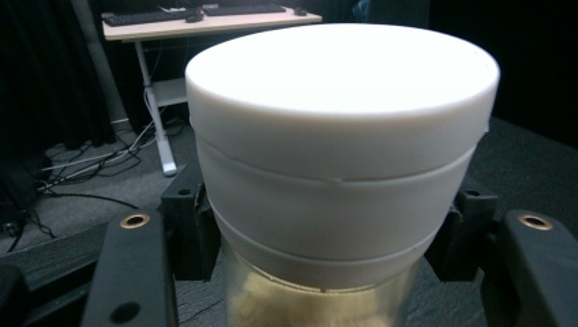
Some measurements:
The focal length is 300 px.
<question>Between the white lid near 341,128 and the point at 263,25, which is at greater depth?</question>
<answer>the point at 263,25</answer>
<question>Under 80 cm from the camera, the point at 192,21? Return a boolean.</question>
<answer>false</answer>
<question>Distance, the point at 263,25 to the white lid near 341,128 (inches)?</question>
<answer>about 63.8 in</answer>
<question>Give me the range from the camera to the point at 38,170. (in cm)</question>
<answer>about 153.5 cm</answer>
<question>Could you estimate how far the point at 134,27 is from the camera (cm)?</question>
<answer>about 147.0 cm</answer>
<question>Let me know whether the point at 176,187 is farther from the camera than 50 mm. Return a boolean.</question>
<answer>true</answer>
